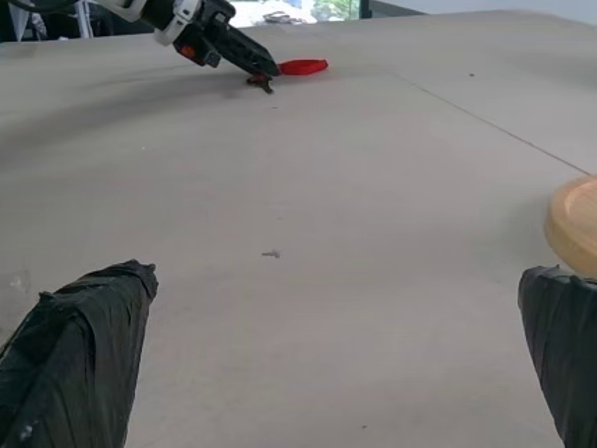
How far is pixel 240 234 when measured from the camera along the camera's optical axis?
273 mm

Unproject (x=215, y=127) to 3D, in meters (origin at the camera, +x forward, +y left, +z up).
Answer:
(0.399, 0.061, 0.070)

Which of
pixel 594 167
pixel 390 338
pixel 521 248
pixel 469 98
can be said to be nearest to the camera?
pixel 390 338

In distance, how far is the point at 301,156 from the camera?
35.5 centimetres

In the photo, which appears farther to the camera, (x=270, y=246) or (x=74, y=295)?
(x=270, y=246)

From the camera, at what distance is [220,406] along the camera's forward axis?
0.18m

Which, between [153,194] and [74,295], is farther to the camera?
[153,194]

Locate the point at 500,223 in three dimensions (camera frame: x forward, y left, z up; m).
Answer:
(0.281, -0.102, 0.000)

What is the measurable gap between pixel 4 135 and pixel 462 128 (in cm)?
32.8

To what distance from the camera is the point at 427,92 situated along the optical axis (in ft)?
1.55

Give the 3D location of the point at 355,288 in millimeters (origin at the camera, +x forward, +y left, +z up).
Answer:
(232, -24, -27)

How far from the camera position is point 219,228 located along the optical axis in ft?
0.91

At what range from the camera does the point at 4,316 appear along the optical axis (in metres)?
0.22

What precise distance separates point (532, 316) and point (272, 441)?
0.322 feet

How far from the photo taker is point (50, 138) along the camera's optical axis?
0.38m

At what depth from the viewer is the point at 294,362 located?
0.20 meters

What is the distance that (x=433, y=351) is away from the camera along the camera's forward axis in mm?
198

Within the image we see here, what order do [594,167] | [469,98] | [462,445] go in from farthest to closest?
[469,98], [594,167], [462,445]

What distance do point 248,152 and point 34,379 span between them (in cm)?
31.1

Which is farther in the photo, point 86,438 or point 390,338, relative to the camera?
point 390,338

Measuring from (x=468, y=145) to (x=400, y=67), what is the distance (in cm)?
20.0

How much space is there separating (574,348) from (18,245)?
25.9 cm

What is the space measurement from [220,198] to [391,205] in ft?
0.31
